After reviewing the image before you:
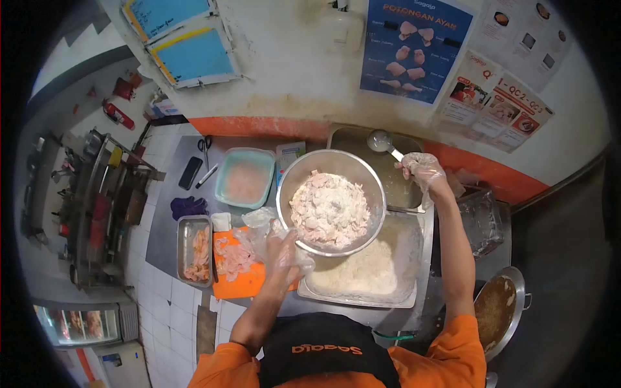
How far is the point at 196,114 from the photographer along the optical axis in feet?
2.09

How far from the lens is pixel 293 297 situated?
2.054 ft

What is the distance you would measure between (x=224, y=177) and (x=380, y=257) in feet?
2.03

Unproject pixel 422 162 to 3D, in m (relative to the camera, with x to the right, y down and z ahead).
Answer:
(0.240, -0.073, 0.401)

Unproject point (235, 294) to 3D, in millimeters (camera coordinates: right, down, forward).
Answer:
(-295, 359, 610)

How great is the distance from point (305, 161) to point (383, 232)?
1.149ft

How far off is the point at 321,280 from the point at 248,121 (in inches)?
24.44

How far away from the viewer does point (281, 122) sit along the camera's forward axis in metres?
0.67

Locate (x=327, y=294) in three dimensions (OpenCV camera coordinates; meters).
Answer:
(0.028, 0.264, 0.477)

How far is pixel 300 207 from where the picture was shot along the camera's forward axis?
19.19 inches

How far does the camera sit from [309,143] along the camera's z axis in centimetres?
76.1

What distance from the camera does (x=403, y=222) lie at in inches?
21.03

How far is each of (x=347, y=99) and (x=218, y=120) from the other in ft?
1.68

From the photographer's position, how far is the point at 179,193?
2.341 feet

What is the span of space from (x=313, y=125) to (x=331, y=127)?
2.55 inches

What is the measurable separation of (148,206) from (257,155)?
7.217 feet

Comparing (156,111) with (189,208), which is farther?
(156,111)

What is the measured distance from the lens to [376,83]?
43.1cm

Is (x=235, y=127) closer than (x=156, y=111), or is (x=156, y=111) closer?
(x=235, y=127)

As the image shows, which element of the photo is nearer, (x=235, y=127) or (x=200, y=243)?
(x=200, y=243)

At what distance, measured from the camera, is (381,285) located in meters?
0.57
